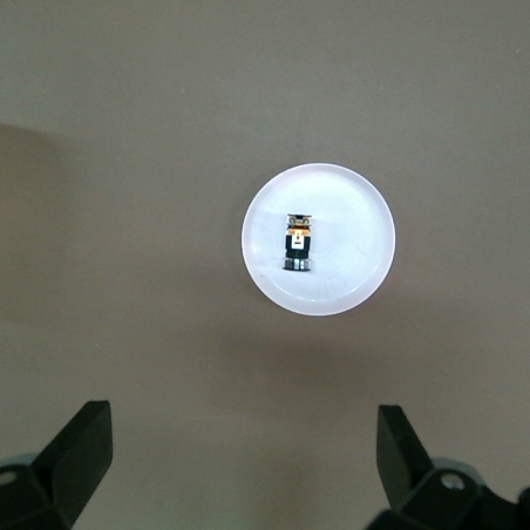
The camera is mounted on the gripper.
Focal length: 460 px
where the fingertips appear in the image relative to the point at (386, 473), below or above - above
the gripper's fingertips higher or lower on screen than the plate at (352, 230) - lower
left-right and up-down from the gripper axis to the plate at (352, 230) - right: 10.4 cm; up: 3.9 cm
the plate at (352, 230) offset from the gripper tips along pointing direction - 39.3 cm
